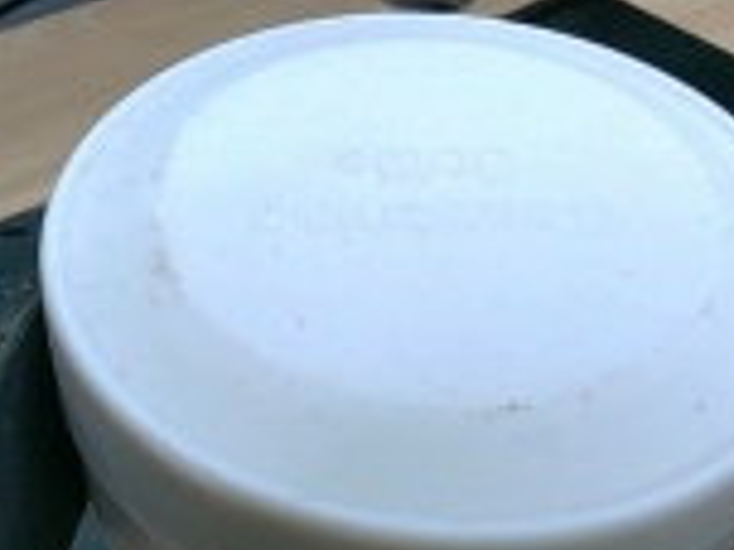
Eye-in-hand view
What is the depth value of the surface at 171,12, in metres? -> Around 0.486 metres
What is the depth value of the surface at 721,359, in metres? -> Around 0.065 metres
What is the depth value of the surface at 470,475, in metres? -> Around 0.057 metres
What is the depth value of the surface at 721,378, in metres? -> Around 0.063 metres
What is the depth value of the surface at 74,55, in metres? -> Around 0.453 metres
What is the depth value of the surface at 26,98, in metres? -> Around 0.426 metres
